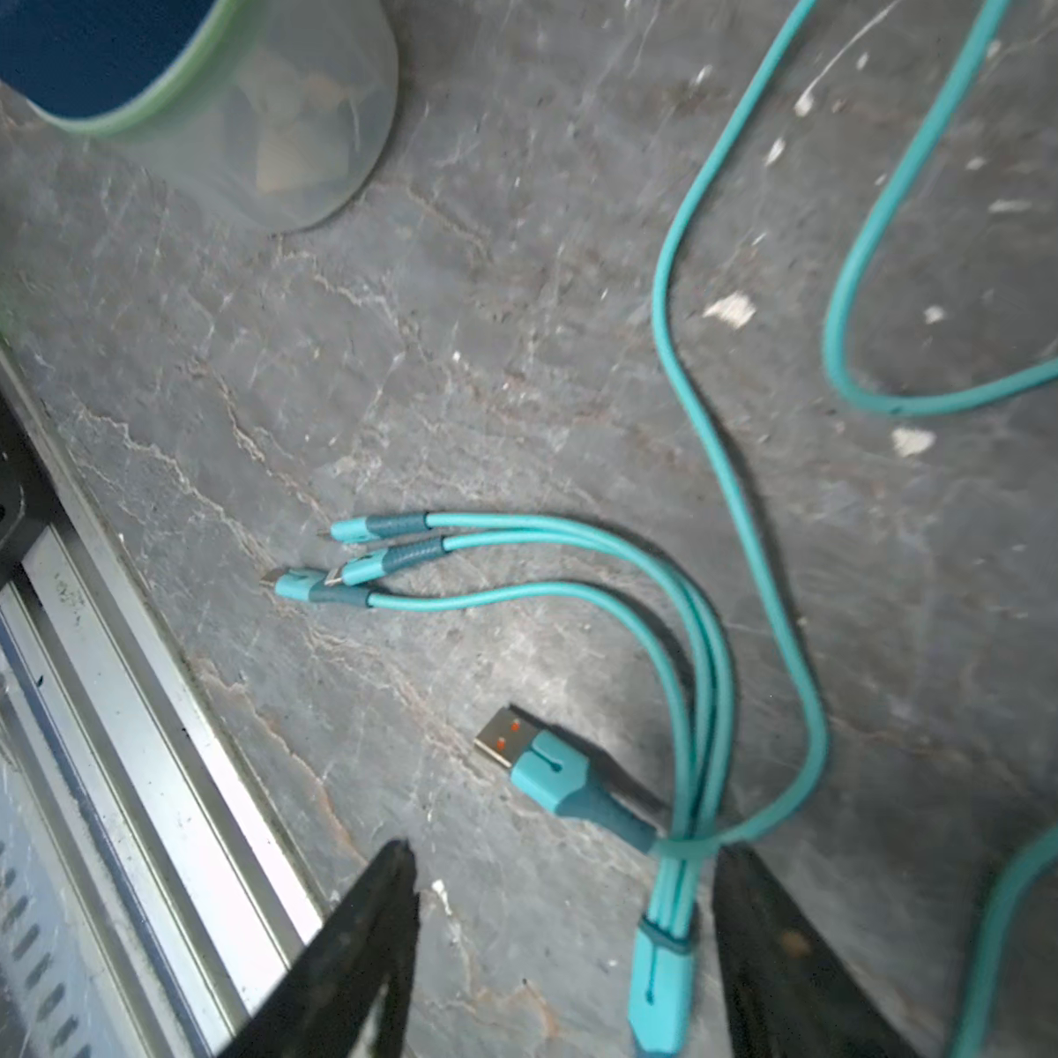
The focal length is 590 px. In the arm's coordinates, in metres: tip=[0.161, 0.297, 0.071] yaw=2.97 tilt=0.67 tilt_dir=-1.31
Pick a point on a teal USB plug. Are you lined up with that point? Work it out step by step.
Teal USB plug: at (548, 765)
Spot straight below the gripper: (649, 779)
Error right in the image ≈ -0.024 m
Error up in the image ≈ 0.003 m
Image right, in the arm's axes = (cos(yaw), sin(yaw)) = (cos(2.97), sin(2.97)) = (-0.985, 0.171)
Image up, in the arm's axes = (-sin(yaw), cos(yaw)) = (-0.171, -0.985)
Move = error right · image right + error up · image up = -0.024 · (-0.985, 0.171) + 0.003 · (-0.171, -0.985) = (0.023, -0.007) m
Goal = tip + move = (0.161, 0.297) + (0.023, -0.007) = (0.184, 0.290) m
Length of the move = √(0.023² + (-0.007)²) = 0.024 m
Lined up (within 0.02 m)? 0.024 ≥ 0.02, so no
